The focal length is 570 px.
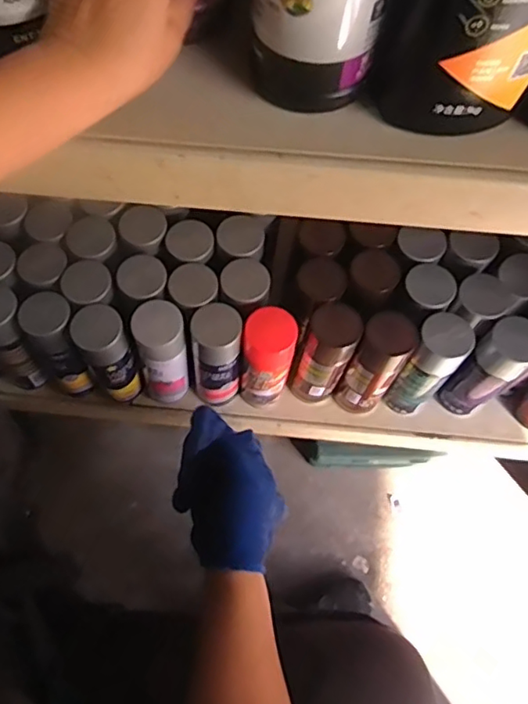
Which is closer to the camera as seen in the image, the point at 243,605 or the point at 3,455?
the point at 243,605

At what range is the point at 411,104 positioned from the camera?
13.91 inches

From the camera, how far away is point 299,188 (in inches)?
14.83

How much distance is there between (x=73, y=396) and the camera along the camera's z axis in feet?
2.75

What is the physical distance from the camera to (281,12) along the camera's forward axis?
1.045 feet

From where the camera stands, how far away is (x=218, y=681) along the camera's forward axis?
1.353 feet

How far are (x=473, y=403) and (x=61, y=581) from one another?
1.903 feet

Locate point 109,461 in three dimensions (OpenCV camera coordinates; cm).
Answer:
(-26.3, 18.6, 95.4)

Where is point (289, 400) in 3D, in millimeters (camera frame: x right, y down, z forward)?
(36, 72, 847)

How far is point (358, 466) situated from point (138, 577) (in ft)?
1.28

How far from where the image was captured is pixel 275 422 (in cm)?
84.4

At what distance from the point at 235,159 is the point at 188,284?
1.186ft

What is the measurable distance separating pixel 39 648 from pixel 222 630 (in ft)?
0.50

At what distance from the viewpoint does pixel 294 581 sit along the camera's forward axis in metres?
0.88

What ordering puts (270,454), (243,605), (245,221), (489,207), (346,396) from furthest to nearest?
(270,454) > (346,396) > (245,221) > (243,605) > (489,207)

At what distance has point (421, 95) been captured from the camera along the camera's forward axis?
0.34 meters

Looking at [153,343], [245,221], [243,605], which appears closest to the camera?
[243,605]

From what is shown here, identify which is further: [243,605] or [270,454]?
[270,454]

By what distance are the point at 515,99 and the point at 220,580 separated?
15.20 inches

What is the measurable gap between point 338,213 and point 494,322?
0.40 m

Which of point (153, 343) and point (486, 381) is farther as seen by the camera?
point (486, 381)

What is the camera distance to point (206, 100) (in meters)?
0.39

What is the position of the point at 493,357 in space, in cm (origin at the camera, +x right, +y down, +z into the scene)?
(27.1, 0.7, 70.9)
